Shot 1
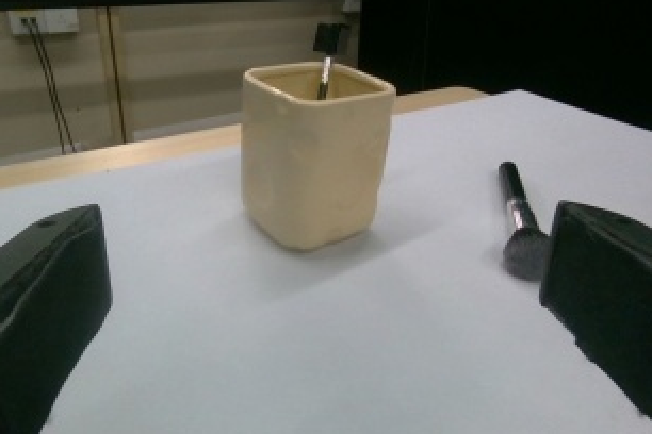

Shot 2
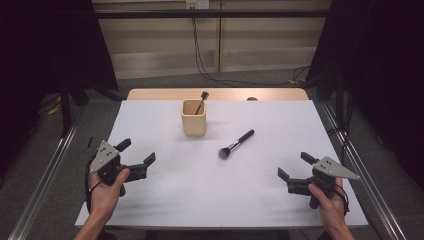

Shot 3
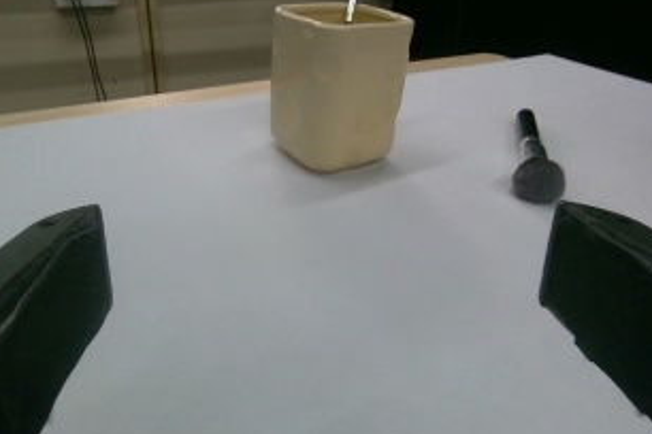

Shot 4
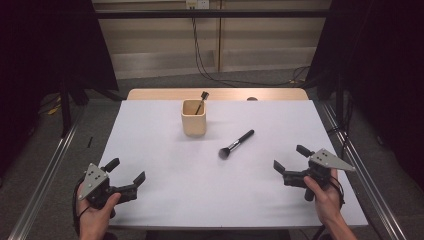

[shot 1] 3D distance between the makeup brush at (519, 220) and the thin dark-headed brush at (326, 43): 19 cm
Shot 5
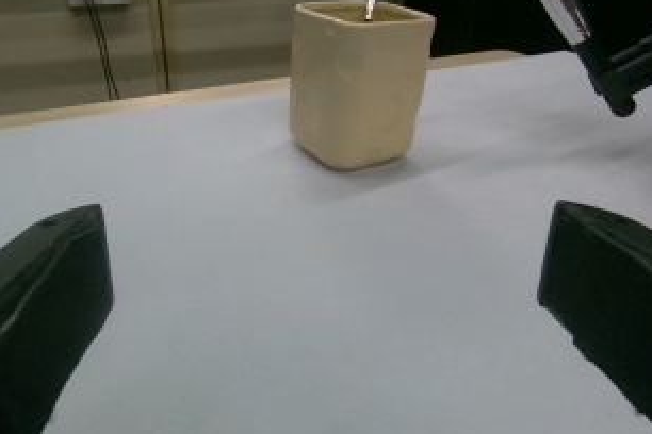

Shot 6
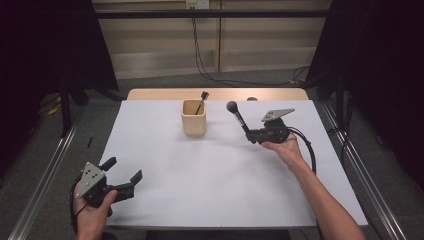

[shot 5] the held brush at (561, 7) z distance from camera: 34 cm
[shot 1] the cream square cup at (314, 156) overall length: 14 cm
